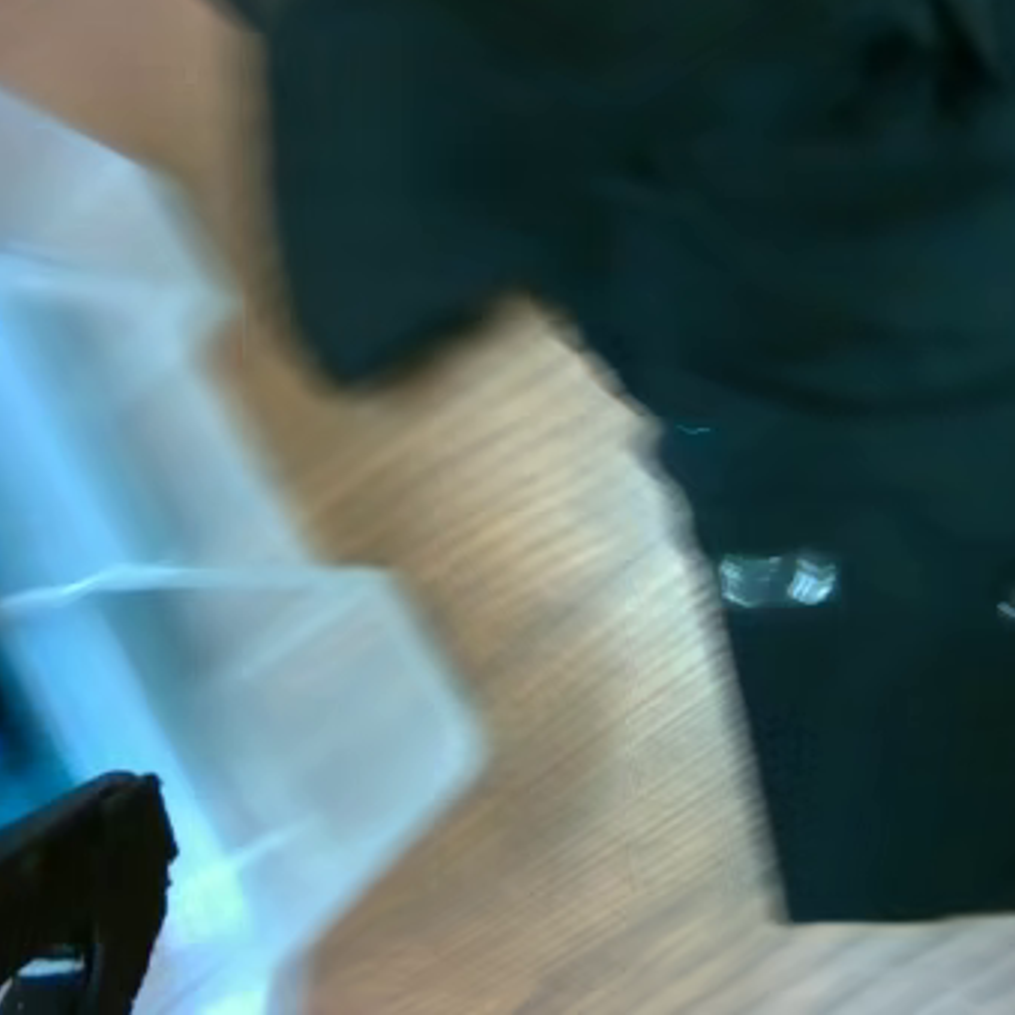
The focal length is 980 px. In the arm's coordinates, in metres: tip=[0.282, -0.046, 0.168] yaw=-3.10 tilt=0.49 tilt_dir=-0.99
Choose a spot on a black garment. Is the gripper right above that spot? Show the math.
Black garment: at (761, 142)
Where the gripper would land: (779, 609)
Gap right in the picture ≈ -0.003 m
Gap up in the picture ≈ 0.109 m
Picture right, in the arm's axes = (cos(yaw), sin(yaw)) = (cos(-3.10), sin(-3.10)) = (-0.999, -0.042)
Picture up, in the arm's axes = (-sin(yaw), cos(yaw)) = (0.042, -0.999)
Move = gap right * picture right + gap up * picture up = -0.003 * (-0.999, -0.042) + 0.109 * (0.042, -0.999) = (0.008, -0.109) m
Target = tip + move = (0.282, -0.046) + (0.008, -0.109) = (0.290, -0.155) m
Distance to move = sqrt(0.008^2 + (-0.109)^2) = 0.109 m
Lined up (within 0.02 m)? 0.109 >= 0.02, so no
